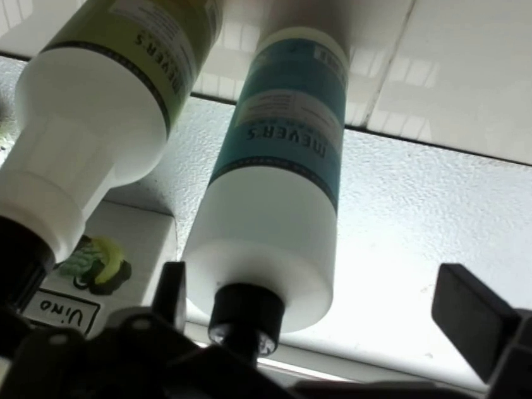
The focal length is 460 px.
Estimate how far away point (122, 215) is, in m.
0.419
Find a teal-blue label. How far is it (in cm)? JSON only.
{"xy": [282, 152], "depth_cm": 19.5}
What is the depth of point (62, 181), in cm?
18.6
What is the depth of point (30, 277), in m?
0.173
